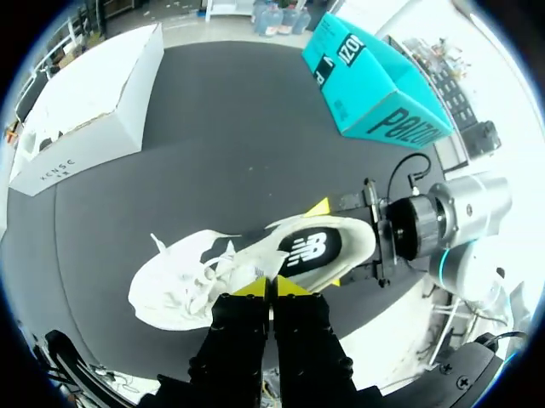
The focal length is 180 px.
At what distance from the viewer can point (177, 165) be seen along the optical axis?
8.88 inches

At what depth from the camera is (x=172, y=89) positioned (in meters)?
0.237

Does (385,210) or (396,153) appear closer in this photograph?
(385,210)

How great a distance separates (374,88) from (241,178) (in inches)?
10.11

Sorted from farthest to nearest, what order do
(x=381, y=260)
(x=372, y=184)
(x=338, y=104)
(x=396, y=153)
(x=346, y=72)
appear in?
(x=396, y=153)
(x=338, y=104)
(x=346, y=72)
(x=372, y=184)
(x=381, y=260)

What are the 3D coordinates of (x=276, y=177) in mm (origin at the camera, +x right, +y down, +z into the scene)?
(4, -48, 266)

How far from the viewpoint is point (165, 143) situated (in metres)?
0.224

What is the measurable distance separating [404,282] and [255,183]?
41.6cm

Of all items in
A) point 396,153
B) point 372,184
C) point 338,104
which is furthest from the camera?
point 396,153

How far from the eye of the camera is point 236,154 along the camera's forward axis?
0.254 metres

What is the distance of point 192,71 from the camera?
253 mm

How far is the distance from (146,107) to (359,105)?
14.45 inches

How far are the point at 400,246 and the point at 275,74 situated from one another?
385 mm

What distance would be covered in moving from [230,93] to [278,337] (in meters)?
0.344

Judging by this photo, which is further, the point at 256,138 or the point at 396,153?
the point at 396,153

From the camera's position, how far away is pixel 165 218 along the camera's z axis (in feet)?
0.692

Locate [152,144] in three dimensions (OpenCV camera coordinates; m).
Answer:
(-0.186, -0.099, 0.216)

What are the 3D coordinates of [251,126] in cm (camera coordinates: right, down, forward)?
(-3.6, -13.5, 26.8)

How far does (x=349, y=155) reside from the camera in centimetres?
31.9

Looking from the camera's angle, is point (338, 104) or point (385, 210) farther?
point (338, 104)

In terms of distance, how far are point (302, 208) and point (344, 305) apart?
190mm

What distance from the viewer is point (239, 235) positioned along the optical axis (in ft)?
0.779

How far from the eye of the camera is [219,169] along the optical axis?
9.57 inches
